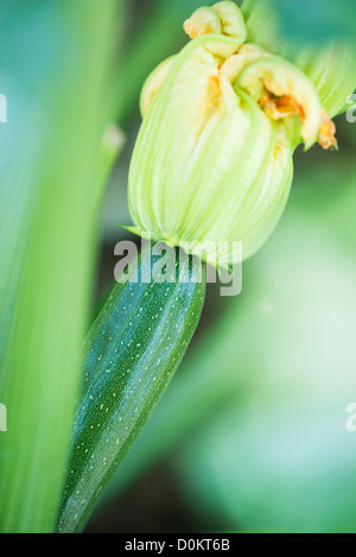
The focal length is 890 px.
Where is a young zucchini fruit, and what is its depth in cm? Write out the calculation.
Pixel: (127, 372)
Edges: (61, 531), (177, 248)
Apparent size = √((177 - 61)² + (531 - 248)²) = 306 px
Physical size ≈ 11.5 cm
Distance = focal length · physical size / apparent size = 890 · 11.5 / 306 = 33.4 cm
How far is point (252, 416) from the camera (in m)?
0.402
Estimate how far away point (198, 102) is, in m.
0.310
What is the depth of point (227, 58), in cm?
31.2
